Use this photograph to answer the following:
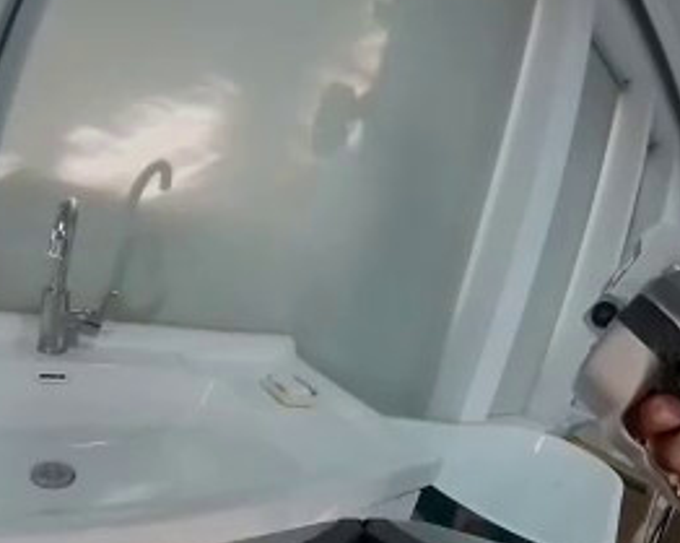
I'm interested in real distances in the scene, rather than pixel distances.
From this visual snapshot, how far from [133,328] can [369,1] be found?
3.477ft

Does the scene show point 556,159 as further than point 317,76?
Yes

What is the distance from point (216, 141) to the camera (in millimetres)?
891

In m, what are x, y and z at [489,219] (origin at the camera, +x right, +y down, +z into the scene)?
(0.592, -0.217, 1.513)

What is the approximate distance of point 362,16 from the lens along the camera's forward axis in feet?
3.418

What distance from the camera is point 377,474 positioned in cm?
46.2

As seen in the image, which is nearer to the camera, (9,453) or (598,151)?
(9,453)

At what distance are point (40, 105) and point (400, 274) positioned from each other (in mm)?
1073

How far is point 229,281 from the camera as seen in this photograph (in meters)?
0.963

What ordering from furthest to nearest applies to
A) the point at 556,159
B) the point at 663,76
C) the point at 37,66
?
the point at 663,76 > the point at 556,159 > the point at 37,66

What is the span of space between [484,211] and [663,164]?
231.1 centimetres

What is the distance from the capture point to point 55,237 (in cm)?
46.3

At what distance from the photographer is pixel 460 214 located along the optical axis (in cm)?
142.2

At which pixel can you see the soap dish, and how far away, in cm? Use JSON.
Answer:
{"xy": [286, 393], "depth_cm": 72.1}

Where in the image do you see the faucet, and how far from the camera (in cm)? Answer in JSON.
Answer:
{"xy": [55, 294], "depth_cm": 56.9}

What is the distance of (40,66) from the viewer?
2.150 ft

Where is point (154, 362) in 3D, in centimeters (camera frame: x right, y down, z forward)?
(-34.4, 16.0, 67.4)

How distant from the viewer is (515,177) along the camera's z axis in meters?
1.471

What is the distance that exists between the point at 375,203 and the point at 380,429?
0.725m
